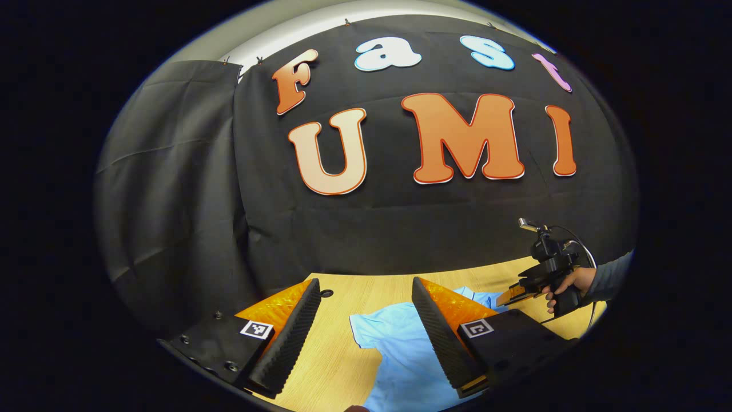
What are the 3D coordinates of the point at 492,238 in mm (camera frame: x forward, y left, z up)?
(539, -457, -112)

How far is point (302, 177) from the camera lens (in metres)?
0.67

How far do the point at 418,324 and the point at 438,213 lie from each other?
0.39 metres

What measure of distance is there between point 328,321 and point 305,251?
37.5cm

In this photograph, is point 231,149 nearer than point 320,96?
No

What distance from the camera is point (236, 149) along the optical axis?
0.66m

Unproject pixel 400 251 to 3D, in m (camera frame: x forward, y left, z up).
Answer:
(0.641, -0.126, -0.164)

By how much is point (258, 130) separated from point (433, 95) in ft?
2.45

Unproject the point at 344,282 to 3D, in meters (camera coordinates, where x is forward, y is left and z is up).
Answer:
(0.681, 0.085, -0.323)

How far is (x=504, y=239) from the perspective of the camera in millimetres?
524

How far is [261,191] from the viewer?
27.72 inches

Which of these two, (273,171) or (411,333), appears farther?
(273,171)

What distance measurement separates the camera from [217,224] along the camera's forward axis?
23.16 inches

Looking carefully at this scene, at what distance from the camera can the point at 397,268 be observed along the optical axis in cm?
66.6

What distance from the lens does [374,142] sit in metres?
0.54

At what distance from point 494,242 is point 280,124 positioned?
39.54 inches

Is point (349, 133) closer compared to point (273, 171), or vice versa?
point (349, 133)

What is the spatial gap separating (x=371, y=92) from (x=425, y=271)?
0.76 meters

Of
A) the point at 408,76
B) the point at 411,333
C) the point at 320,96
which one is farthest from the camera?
the point at 320,96

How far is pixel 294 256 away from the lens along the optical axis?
0.76 m

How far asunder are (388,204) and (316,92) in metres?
0.57

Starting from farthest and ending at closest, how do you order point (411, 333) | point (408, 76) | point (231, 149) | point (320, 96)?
point (231, 149), point (320, 96), point (408, 76), point (411, 333)

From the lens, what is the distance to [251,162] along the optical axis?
68.5 centimetres
